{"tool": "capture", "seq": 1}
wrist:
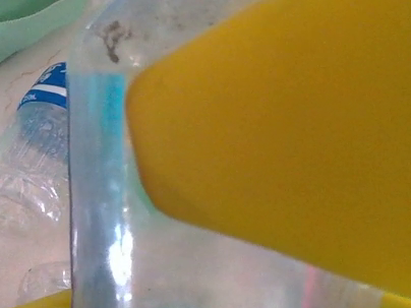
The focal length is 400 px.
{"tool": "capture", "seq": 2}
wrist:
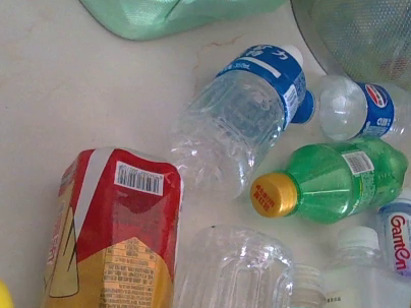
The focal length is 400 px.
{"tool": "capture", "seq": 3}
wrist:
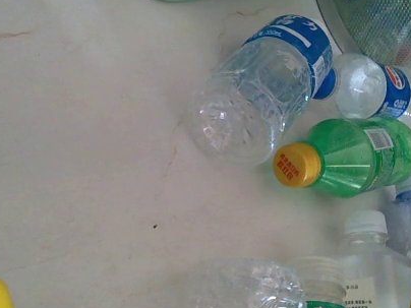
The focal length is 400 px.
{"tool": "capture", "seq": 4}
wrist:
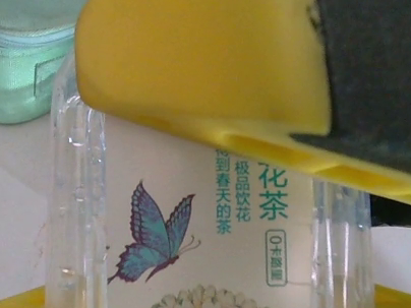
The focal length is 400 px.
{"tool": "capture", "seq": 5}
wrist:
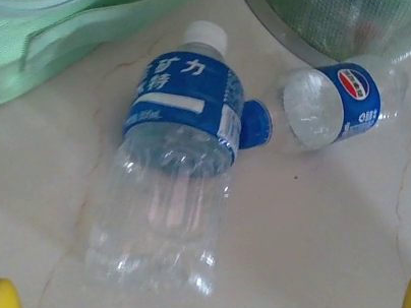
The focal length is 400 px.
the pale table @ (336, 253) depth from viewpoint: 289 mm
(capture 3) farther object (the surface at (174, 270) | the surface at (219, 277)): the surface at (174, 270)
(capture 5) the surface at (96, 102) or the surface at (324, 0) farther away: the surface at (324, 0)
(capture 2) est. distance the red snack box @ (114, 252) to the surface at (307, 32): 360 mm
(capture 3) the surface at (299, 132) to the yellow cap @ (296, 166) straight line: 84 mm
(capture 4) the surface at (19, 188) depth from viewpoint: 294 mm
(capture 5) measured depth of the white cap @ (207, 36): 241 mm
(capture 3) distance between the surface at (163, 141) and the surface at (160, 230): 55 mm
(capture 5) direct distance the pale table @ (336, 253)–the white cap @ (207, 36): 178 mm
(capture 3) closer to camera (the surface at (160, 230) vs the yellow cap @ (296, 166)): the surface at (160, 230)
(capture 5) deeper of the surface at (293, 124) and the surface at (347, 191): the surface at (347, 191)
